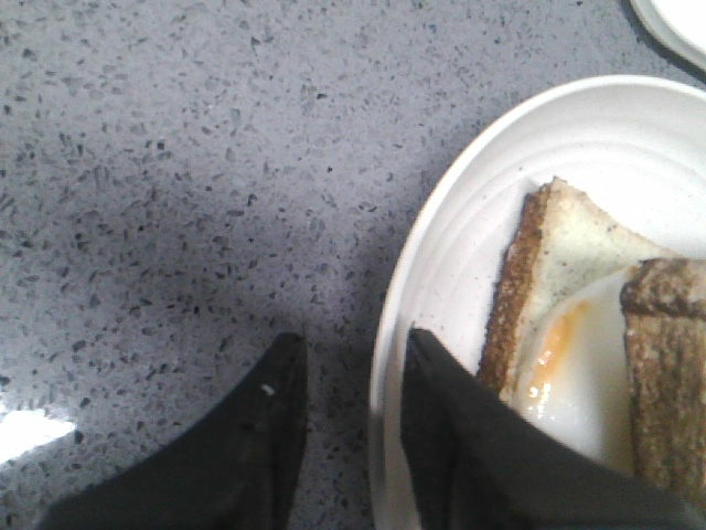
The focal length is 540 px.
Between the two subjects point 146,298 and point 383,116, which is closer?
point 146,298

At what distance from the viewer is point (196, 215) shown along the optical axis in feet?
0.442

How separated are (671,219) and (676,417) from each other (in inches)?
4.08

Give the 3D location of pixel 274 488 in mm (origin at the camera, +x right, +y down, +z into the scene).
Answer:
(-12, 37, 82)

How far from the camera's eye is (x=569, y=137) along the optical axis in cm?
16.9

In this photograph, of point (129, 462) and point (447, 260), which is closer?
point (129, 462)

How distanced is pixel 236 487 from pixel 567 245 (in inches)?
4.59

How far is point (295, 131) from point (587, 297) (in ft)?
0.292

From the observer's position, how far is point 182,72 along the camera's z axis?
14.0 cm

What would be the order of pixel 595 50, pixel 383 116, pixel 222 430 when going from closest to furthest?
pixel 222 430
pixel 383 116
pixel 595 50

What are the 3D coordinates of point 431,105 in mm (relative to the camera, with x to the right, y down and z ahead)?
(24, -41, 166)

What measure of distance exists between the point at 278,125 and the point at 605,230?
0.097 m

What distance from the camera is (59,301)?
0.396 ft

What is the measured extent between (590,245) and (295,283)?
83 millimetres

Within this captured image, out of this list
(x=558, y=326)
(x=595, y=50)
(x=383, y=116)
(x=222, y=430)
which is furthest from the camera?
(x=595, y=50)

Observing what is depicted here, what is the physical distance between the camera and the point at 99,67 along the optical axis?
0.133m

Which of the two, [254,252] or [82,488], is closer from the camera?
[82,488]

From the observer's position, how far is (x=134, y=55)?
0.447 feet

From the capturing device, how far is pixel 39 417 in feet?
0.379

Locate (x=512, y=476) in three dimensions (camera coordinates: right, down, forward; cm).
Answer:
(1.9, 2.8, 6.6)

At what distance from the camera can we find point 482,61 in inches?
6.94

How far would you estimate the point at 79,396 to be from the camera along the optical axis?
11.9 centimetres

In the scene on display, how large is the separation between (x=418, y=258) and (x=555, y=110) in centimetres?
6.3
